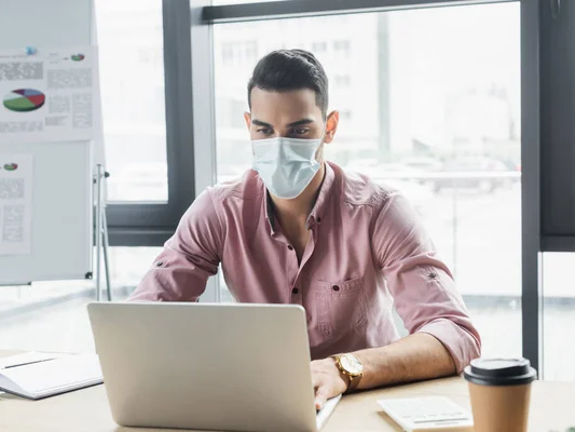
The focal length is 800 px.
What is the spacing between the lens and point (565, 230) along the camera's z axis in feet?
7.85

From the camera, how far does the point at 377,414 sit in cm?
127

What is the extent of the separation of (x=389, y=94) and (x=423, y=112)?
0.41 ft

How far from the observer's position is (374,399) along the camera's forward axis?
1.35 meters

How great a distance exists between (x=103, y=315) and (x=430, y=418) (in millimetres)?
511

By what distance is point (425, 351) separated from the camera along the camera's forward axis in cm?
146

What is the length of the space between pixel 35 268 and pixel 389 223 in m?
1.21

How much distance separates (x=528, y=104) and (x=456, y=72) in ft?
0.85

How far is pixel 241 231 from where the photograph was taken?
6.29ft

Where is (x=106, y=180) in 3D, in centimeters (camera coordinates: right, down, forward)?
(-60, -12, 261)

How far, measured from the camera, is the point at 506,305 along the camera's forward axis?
254 cm

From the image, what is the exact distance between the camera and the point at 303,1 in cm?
265

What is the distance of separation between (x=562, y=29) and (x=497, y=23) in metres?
0.20

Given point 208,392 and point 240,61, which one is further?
point 240,61

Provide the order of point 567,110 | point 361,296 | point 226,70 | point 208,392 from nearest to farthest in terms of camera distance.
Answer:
point 208,392 → point 361,296 → point 567,110 → point 226,70

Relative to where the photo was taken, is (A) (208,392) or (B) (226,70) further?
(B) (226,70)

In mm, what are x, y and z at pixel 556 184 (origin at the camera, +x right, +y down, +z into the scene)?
(807, -96, 2399)

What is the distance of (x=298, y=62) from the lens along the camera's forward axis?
190cm

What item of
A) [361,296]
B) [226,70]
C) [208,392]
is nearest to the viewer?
[208,392]

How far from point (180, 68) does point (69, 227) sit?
2.15 feet

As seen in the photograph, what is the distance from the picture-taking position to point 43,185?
2.47 m

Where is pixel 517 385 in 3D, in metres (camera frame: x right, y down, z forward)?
(0.29, 0.21, 0.99)
